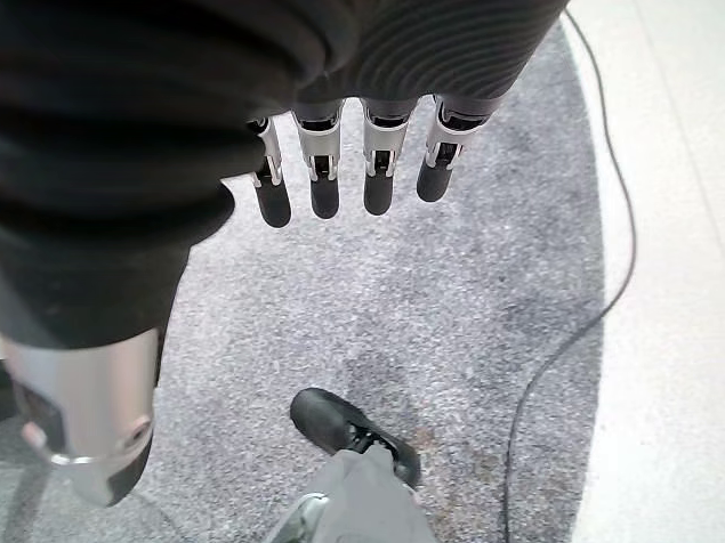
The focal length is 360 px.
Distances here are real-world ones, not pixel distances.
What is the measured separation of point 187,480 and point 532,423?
19.60 inches

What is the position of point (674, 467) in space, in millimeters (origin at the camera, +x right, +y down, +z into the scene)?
(433, 272, 499)

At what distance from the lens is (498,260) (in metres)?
0.606

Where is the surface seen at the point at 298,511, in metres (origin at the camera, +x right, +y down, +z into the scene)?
(-0.037, 0.139, 0.199)

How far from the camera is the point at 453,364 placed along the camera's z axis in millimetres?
545

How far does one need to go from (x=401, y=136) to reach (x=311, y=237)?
482 mm

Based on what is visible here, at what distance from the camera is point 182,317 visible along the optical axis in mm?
569

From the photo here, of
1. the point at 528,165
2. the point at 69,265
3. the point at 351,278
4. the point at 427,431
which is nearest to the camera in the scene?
the point at 69,265

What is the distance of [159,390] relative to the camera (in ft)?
1.736

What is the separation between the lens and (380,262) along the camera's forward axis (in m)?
0.603

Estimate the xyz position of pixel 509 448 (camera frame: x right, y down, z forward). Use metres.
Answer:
(0.207, 0.251, 0.504)

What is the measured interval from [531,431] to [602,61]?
2.489ft

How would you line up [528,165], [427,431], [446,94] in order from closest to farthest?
[446,94]
[427,431]
[528,165]

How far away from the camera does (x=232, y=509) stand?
471mm

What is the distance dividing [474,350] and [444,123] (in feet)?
1.528

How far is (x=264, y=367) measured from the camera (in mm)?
541

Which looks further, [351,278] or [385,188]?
[351,278]

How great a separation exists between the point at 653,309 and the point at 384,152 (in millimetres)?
630

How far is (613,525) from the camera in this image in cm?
47.3

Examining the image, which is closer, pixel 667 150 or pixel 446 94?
pixel 446 94

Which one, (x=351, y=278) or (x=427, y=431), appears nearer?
(x=427, y=431)

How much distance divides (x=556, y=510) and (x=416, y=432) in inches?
8.09

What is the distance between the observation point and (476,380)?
1.763 ft
